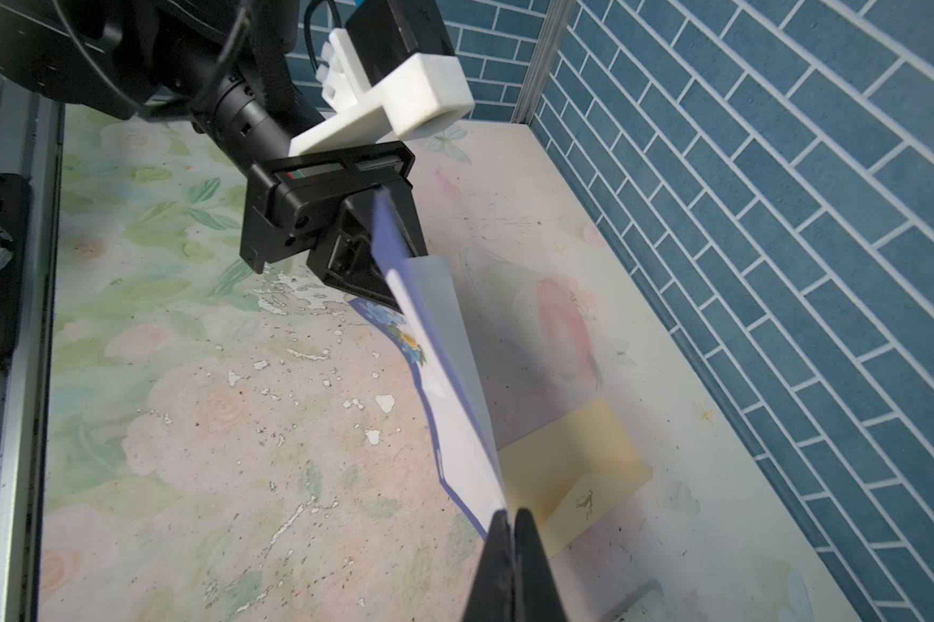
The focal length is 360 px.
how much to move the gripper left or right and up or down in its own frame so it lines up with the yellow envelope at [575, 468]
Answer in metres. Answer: 0.083 m to the right, 0.246 m down.
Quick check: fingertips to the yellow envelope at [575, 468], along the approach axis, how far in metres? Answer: 0.244 m.
